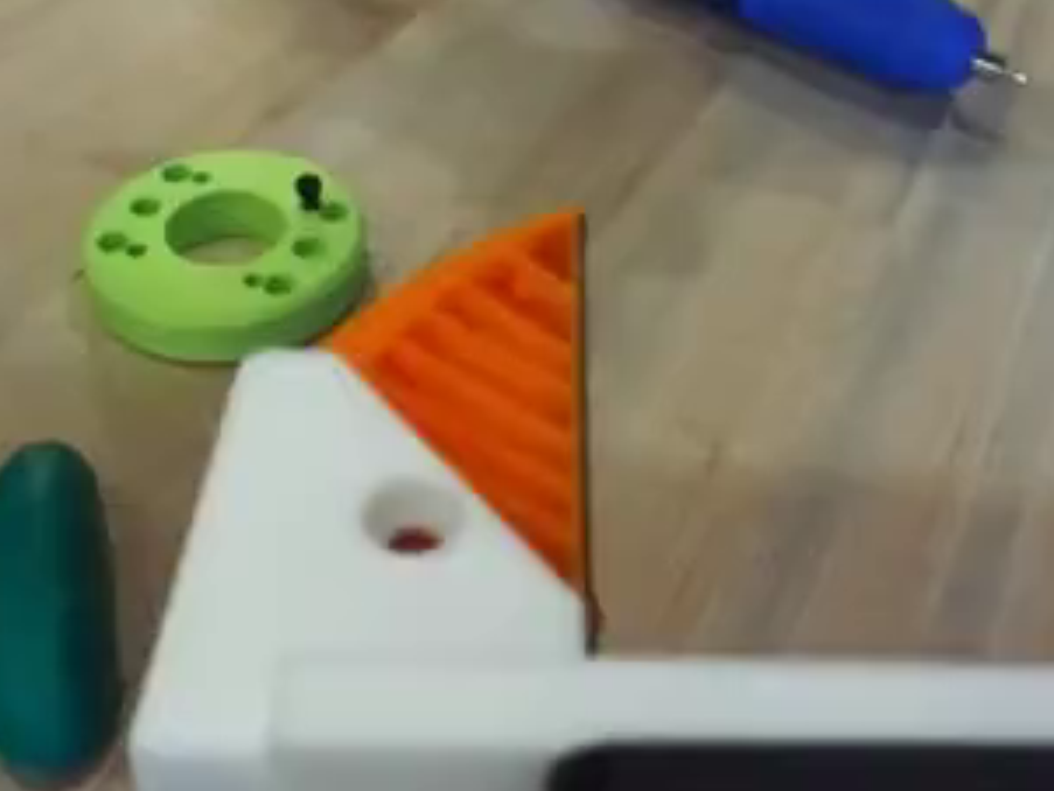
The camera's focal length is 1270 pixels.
[request] What is the depth value of the blue screwdriver located at <845, 8> in cm?
[reply] 53.2
[request] please estimate depth for the dark green vegetable located at <36, 589>
Give it in cm.
[reply] 29.0
[request] Give your best guess for how wide the lime-green disc located at <222, 250> is. Give it in cm.
[reply] 8.7
